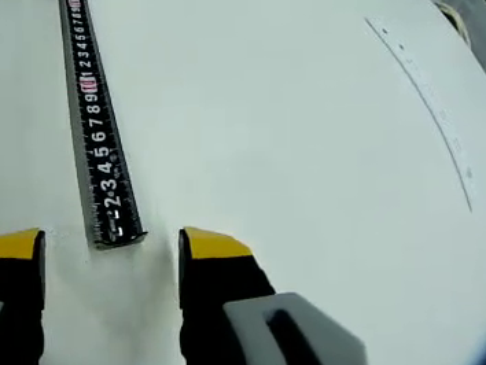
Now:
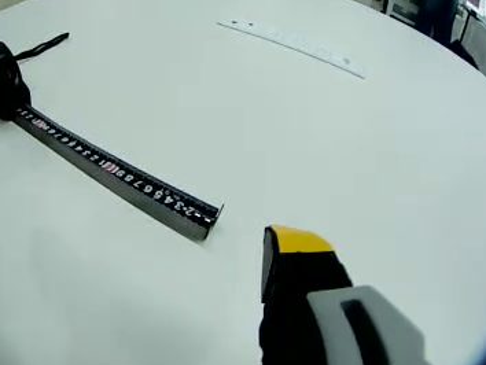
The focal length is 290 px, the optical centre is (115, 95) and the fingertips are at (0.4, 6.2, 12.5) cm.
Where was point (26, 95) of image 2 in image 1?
out of view
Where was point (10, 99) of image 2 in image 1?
out of view
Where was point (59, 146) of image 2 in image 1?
[68, 34]
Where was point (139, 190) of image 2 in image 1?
[87, 130]
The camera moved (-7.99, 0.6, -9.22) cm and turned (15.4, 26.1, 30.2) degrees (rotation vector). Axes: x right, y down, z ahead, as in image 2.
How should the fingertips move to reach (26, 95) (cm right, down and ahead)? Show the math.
Match in image 1: out of view, so can't triangulate
Depth by eye ≈ 32.6 cm
Right of the camera ≈ -10.3 cm
Down from the camera ≈ 0.0 cm
Offset = (right, down, depth) - fingertips = (-10.3, 0.0, 32.6) - (0.4, 6.2, 12.5) = (-10.7, -6.2, 20.1) cm
Is that point where the fingertips would close? no
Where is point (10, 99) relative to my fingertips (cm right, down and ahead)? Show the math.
Match in image 1: out of view, so can't triangulate
Depth by eye ≈ 31.6 cm
Right of the camera ≈ -12.0 cm
Down from the camera ≈ 0.5 cm
Offset = (right, down, depth) - fingertips = (-12.0, 0.5, 31.6) - (0.4, 6.2, 12.5) = (-12.4, -5.7, 19.1) cm
Is that point where the fingertips would close? no
